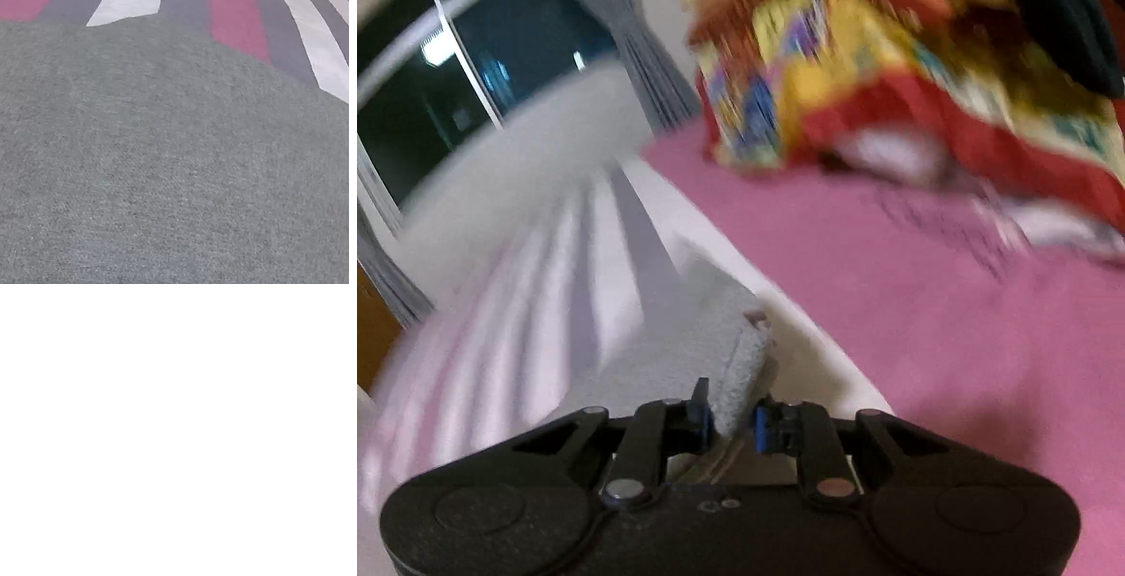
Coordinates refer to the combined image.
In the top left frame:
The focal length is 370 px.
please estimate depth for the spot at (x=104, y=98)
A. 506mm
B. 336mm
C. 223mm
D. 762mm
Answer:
C
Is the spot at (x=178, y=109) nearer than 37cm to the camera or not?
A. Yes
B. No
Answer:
A
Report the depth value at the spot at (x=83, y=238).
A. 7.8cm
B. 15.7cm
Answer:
B
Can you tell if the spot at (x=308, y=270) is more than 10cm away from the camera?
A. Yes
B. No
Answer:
A
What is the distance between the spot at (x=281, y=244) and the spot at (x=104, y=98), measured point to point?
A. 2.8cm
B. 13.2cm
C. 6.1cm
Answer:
B
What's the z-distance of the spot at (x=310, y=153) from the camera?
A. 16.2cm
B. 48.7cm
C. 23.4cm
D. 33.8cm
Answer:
C
